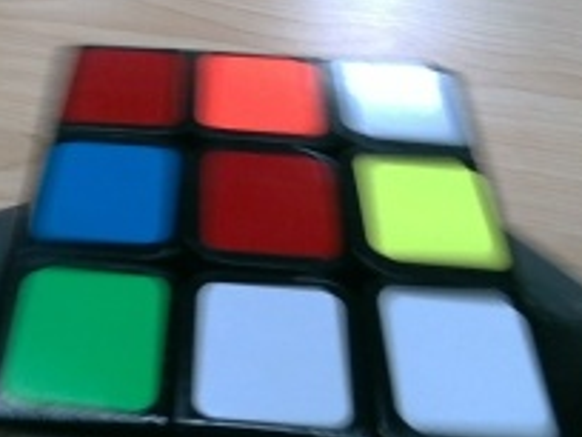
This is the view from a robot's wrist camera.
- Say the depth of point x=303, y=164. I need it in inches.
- 3.0 inches
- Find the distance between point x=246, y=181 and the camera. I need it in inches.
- 2.9 inches
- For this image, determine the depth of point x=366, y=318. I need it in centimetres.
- 6.5 centimetres
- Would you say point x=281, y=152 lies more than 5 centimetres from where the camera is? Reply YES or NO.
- YES
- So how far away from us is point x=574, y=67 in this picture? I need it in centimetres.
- 19.5 centimetres
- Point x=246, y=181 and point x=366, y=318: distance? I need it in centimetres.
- 2.0 centimetres
